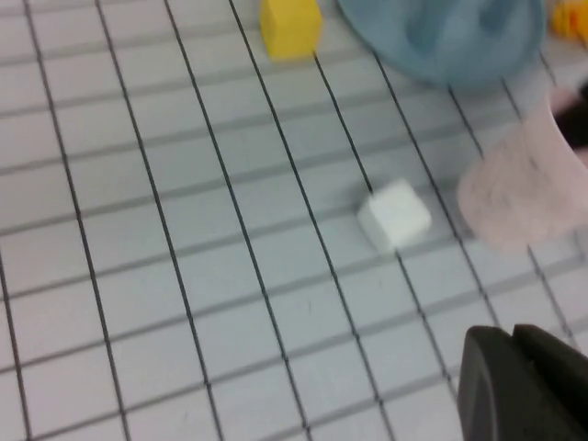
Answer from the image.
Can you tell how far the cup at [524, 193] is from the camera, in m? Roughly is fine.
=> 0.35 m
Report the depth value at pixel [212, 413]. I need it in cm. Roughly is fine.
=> 33 cm
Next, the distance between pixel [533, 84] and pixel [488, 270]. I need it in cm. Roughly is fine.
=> 18 cm
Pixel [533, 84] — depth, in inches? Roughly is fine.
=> 19 in
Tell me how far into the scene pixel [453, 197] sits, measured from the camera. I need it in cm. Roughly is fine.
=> 44 cm
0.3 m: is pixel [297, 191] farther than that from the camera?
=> yep
